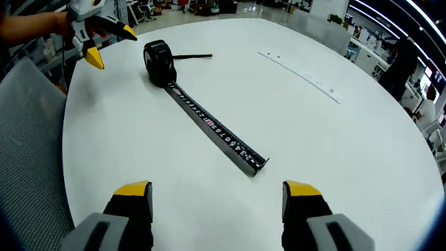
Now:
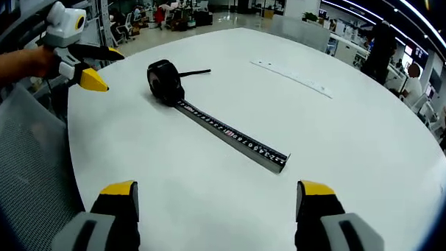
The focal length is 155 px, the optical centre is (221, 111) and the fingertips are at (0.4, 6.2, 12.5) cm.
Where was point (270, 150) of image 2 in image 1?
[248, 149]
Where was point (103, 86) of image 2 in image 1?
[100, 65]
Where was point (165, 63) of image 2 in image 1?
[159, 43]
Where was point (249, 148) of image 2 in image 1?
[225, 142]
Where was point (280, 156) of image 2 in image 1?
[257, 159]
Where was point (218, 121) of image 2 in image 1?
[201, 107]
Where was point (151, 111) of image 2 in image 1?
[142, 90]
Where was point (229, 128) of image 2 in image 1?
[210, 117]
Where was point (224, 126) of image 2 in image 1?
[205, 114]
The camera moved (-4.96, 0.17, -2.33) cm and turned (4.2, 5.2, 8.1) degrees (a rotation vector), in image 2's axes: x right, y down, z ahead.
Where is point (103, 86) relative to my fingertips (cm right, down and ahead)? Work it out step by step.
Same point in image 1: (100, 65)
Lens distortion: too large to triangulate
Depth by eye ≈ 17.4 cm
Right of the camera ≈ -16.9 cm
Down from the camera ≈ -3.5 cm
From the fingertips = (right, down, depth) − fingertips = (-16.9, -3.5, 17.4) − (0.4, 6.2, 12.5) = (-17.3, -9.7, 4.9) cm
If I closed now, would that point be between the fingertips? no
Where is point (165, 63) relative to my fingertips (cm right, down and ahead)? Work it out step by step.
Same point in image 1: (159, 43)
Lens distortion: too large to triangulate
Depth by eye ≈ 29.6 cm
Right of the camera ≈ -11.5 cm
Down from the camera ≈ -9.8 cm
From the fingertips = (right, down, depth) − fingertips = (-11.5, -9.8, 29.6) − (0.4, 6.2, 12.5) = (-11.9, -16.0, 17.1) cm
If I closed now, would that point be between the fingertips? no
